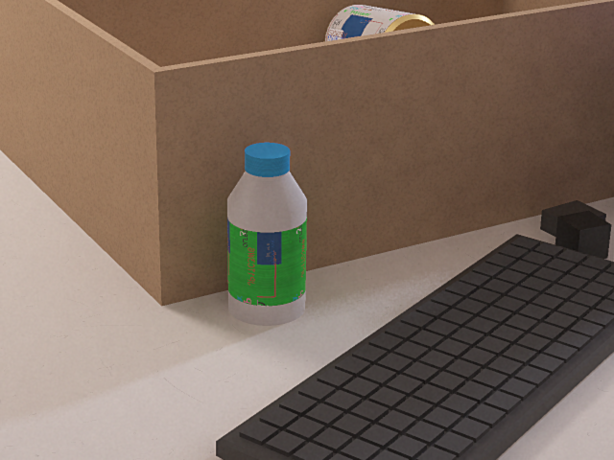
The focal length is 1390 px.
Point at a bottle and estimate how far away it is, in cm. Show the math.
Location: (267, 240)
Edges: (267, 143), (267, 325)
Span in the image = 325 - 143 = 182 px
Actual span: about 12.4 cm
Depth = focal length * actual span / span in the image = 1390 * 12.4 / 182 = 94.7 cm
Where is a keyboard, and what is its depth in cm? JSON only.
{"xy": [450, 366], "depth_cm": 86.5}
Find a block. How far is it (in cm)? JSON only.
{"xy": [584, 233], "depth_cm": 103.1}
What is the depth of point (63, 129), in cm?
107.6
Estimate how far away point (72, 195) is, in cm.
108.9
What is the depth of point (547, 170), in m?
1.110
